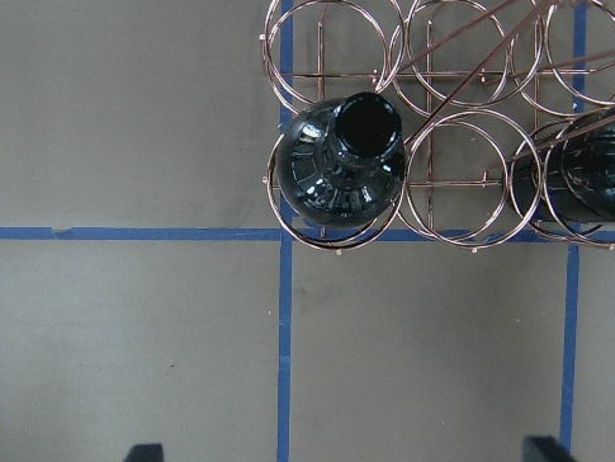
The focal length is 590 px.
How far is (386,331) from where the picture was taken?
48.7 cm

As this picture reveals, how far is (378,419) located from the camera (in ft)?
1.61

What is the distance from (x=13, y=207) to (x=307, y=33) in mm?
276

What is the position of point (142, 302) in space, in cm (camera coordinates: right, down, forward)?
(-13.5, 5.9, 48.0)

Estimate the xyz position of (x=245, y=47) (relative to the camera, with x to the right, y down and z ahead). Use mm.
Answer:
(-50, -147, 470)

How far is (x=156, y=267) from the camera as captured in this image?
479 millimetres

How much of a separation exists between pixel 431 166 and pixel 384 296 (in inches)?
4.44

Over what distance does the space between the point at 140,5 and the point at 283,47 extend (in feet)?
0.39

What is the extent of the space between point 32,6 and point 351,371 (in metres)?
0.39

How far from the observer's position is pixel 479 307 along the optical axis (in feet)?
1.60

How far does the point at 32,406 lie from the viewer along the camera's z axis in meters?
0.48

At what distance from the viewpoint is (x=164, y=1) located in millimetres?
466

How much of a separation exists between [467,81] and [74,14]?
0.32m

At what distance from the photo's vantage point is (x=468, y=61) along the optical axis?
1.564 ft

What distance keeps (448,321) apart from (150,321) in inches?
9.70

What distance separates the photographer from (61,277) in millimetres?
477

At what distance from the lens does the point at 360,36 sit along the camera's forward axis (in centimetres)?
47.2

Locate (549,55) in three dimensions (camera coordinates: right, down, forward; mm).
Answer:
(198, -144, 481)
